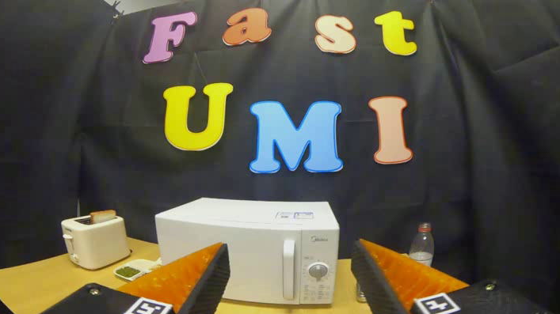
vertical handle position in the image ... <289, 270>
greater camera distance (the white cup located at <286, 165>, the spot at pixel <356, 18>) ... Not found
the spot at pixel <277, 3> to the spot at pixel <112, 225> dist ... 124 cm
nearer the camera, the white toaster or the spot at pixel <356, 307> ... The spot at pixel <356, 307>
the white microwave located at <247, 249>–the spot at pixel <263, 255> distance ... 3 cm
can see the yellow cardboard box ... N
